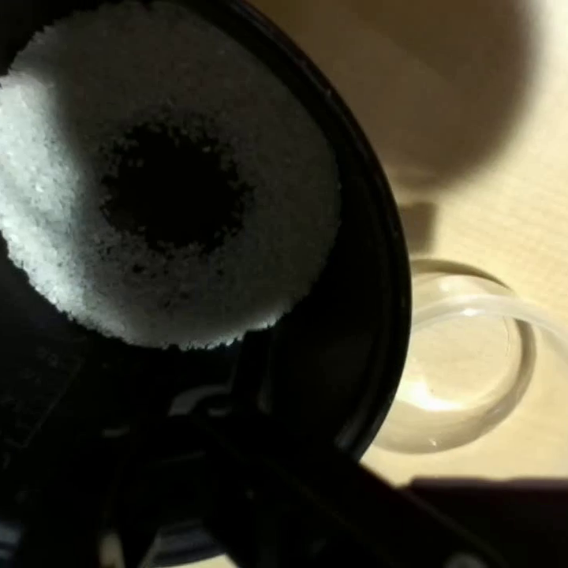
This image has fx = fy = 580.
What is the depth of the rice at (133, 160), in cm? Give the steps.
Physical span ≈ 19.7 cm
Endpoints: (23, 50), (285, 312)
Span in the image = √((285 - 23)² + (312 - 50)²) = 371 px
Depth = focal length × physical span / span in the image = 580 × 19.7 / 371 = 30.8 cm
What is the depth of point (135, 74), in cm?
29.9
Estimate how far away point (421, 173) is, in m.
0.33
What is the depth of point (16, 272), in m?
0.33
